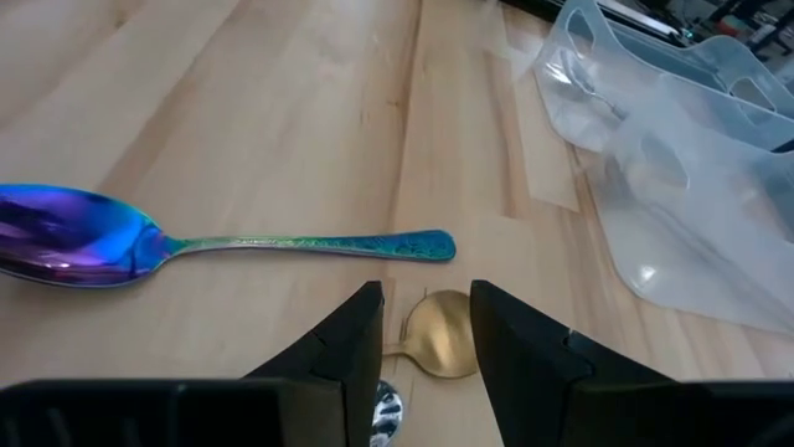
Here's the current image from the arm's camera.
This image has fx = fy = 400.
the gold spoon at [437, 333] distance (gripper tips) (centimeters) ... 7.9
